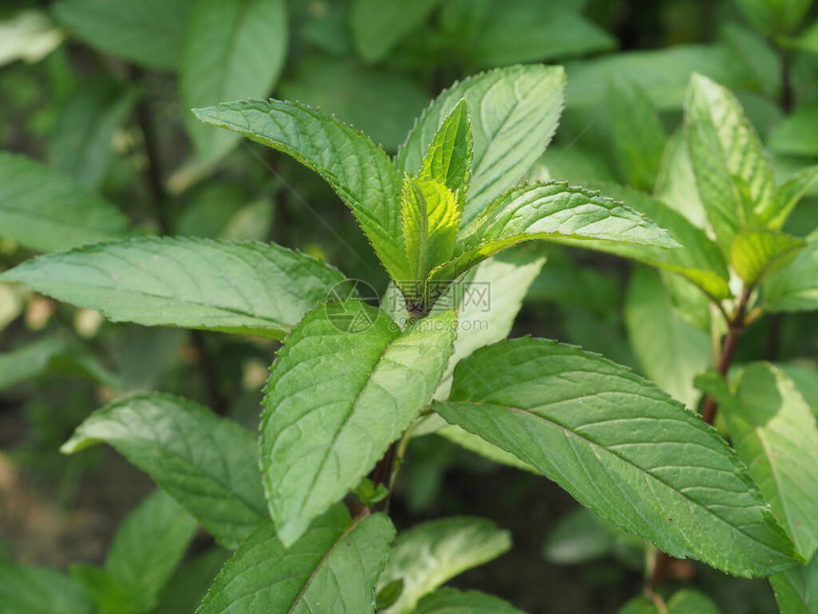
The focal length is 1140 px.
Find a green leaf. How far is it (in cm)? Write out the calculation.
Position in the image: (618, 450)
Edge pixels: (467, 359), (792, 556)
Size in pixels = √((792 − 467)² + (556 − 359)²) = 380 px
Real size ≈ 5.6 cm
Distance = focal length × real size ÷ size in pixels = 1140 × 5.6 ÷ 380 = 16.8 cm
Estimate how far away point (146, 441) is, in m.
0.20
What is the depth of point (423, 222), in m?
0.17
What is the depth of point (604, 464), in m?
0.17
